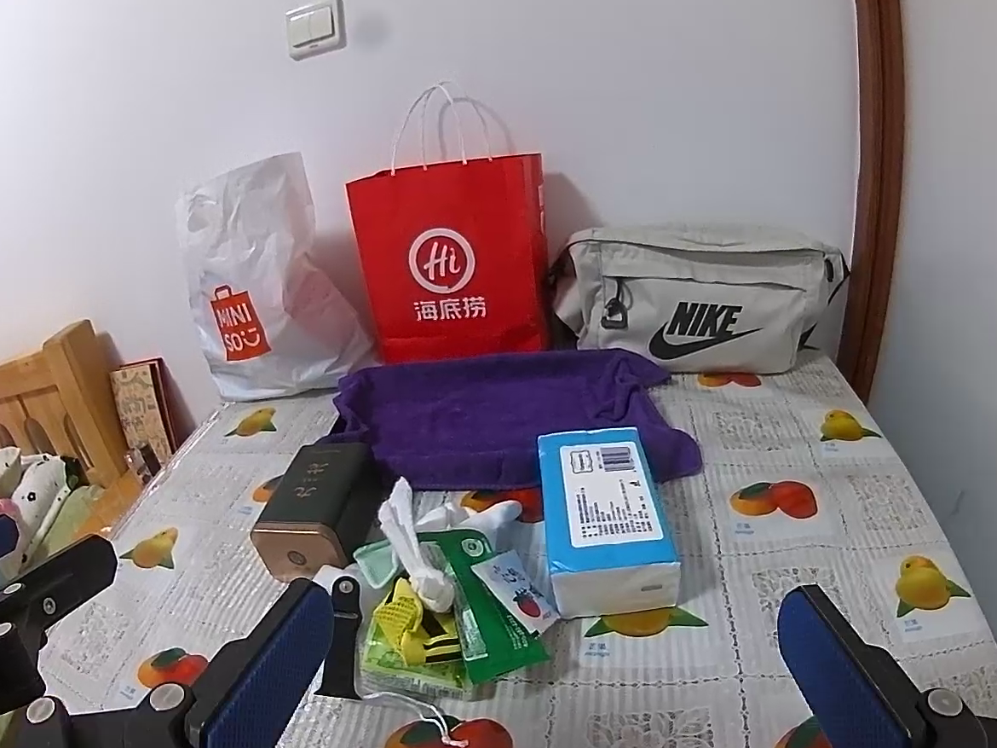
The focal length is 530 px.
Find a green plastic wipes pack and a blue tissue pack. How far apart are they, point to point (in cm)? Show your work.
Green plastic wipes pack: at (495, 646), depth ≈ 30.4 cm
Blue tissue pack: at (609, 538), depth ≈ 35.4 cm
Difference across the image ≈ 9.5 cm
Depth difference = 35.4 − 30.4 = 5.0 cm
Straight-line distance = √(difference across the image² + depth difference²) = √(9.5² + 5.0²) = 10.7 cm
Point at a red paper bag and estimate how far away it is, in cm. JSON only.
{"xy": [448, 238], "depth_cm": 59.3}
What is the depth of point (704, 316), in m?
0.608
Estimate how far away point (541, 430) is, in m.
0.561
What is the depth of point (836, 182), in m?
0.637
